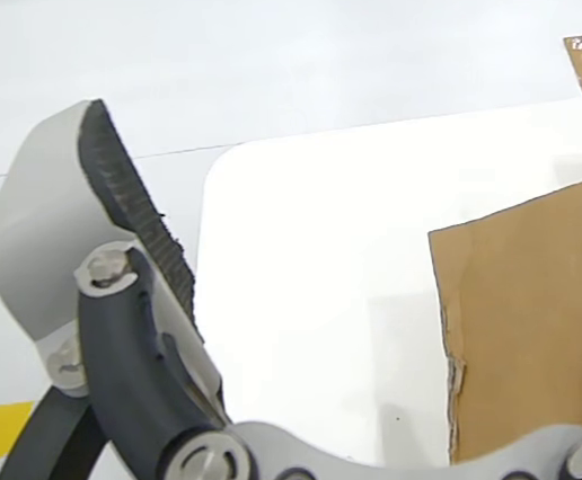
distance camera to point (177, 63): 1.70 metres
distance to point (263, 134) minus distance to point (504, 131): 1.00 metres
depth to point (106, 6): 1.93 metres
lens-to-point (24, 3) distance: 2.01 metres
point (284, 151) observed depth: 0.53 metres
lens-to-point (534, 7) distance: 1.58 metres
